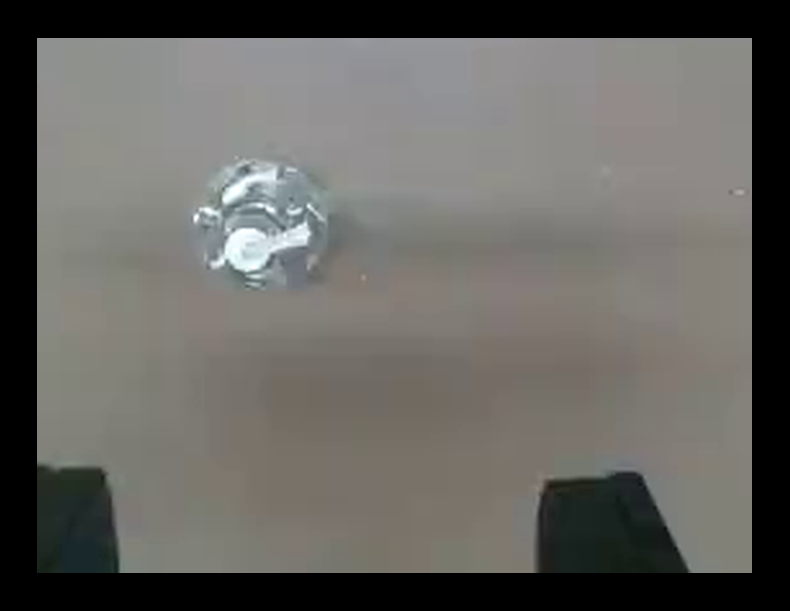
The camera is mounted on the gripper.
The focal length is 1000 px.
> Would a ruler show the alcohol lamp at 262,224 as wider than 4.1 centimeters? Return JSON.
{"answer": true}
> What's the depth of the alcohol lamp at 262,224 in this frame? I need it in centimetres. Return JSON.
{"answer_cm": 60.2}
